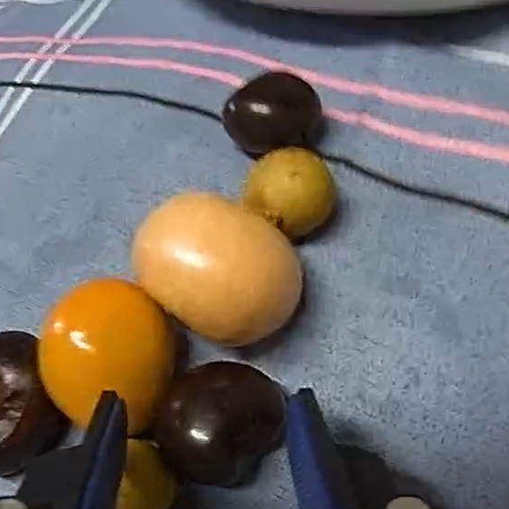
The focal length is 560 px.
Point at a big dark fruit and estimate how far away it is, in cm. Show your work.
Position in the image: (223, 416)
Edges: (192, 481), (250, 365)
Size in the image = sqrt((250 - 192)**2 + (481 - 365)**2) = 130 px
Physical size ~ 3.2 cm
Distance = focal length * physical size / size in the image = 560 * 3.2 / 130 = 13.8 cm
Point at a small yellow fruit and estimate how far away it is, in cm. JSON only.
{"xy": [147, 486], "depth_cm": 12.6}
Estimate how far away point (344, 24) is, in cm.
21.1
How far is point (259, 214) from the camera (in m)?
0.16
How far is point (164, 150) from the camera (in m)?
0.20
